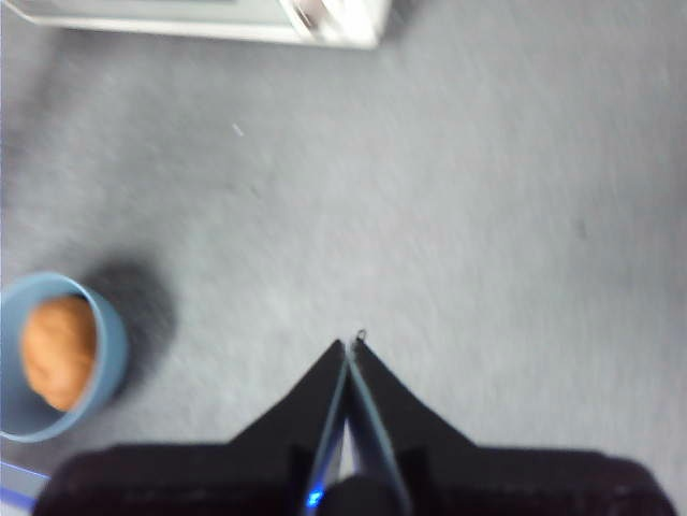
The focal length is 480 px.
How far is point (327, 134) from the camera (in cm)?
39.0
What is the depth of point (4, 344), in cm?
38.3
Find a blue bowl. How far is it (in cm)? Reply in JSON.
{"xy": [29, 419], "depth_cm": 36.4}
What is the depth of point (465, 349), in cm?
32.8
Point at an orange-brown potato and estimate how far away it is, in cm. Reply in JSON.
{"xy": [58, 338], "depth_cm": 35.1}
